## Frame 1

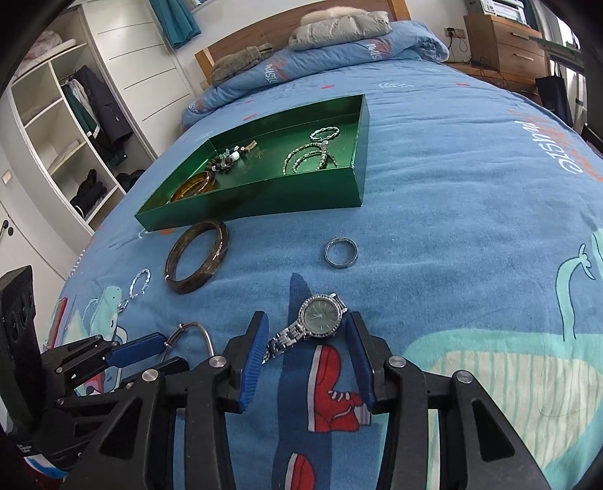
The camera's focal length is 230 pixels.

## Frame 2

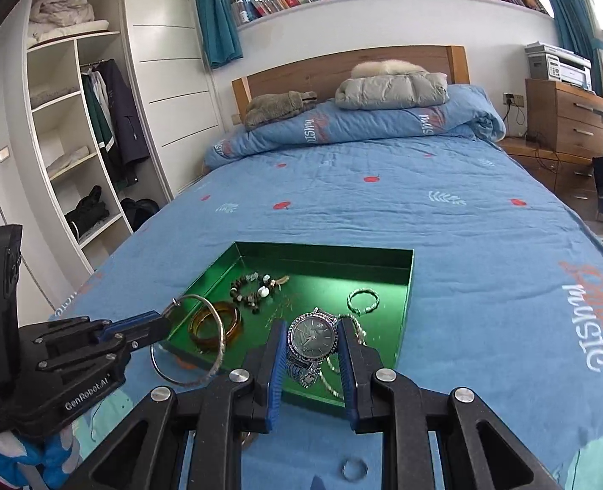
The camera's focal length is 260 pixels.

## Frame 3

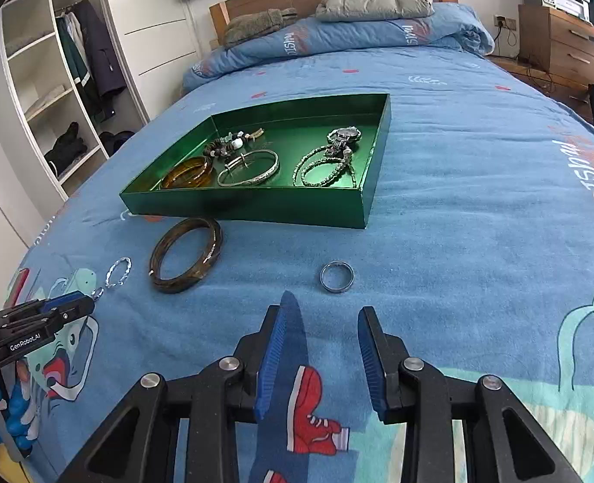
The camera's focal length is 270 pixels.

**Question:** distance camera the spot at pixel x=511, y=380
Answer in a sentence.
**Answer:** The camera sees the spot at pixel x=511, y=380 at a depth of 3.5 inches.

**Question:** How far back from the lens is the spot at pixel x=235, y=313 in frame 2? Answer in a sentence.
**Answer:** From where the picture was taken, the spot at pixel x=235, y=313 in frame 2 is about 12.7 inches away.

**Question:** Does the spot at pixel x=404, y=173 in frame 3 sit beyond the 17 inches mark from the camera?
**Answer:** No

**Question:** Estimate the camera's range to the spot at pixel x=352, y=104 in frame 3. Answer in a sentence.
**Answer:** As far as I can tell, the spot at pixel x=352, y=104 in frame 3 is 12.6 inches from the camera.

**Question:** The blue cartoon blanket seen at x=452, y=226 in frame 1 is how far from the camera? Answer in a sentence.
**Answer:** The blue cartoon blanket seen at x=452, y=226 in frame 1 lies at roughly 5.2 inches from the camera.

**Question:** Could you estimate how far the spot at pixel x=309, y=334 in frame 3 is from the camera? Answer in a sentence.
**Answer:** The distance between the lens and the spot at pixel x=309, y=334 in frame 3 is 5.6 inches.

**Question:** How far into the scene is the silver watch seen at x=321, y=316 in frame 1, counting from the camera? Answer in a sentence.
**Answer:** The estimated depth of the silver watch seen at x=321, y=316 in frame 1 from the camera is 4.8 inches.

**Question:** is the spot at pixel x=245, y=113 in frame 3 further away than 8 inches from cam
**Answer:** Yes

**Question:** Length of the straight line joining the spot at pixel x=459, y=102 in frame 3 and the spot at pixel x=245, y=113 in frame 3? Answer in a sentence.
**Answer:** Going straight from the spot at pixel x=459, y=102 in frame 3 to the spot at pixel x=245, y=113 in frame 3 covers 13.8 inches.

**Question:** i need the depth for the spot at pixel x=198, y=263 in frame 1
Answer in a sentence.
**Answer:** The spot at pixel x=198, y=263 in frame 1 has a depth from the camera of 7.5 inches.

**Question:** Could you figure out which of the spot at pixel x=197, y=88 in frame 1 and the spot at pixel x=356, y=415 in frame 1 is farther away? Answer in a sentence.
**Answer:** Comparing the spot at pixel x=197, y=88 in frame 1 with the spot at pixel x=356, y=415 in frame 1, the object at greater depth is the spot at pixel x=197, y=88 in frame 1.

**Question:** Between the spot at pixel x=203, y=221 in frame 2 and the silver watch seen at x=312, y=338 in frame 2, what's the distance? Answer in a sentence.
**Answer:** The segment joining the spot at pixel x=203, y=221 in frame 2 and the silver watch seen at x=312, y=338 in frame 2 has a length of 24.7 inches.

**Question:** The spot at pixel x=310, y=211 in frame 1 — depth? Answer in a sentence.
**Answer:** Along the camera's viewing axis, the spot at pixel x=310, y=211 in frame 1 is 7.1 inches out.

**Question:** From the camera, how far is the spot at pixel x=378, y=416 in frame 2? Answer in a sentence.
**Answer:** The camera sees the spot at pixel x=378, y=416 in frame 2 at a depth of 2.3 inches.

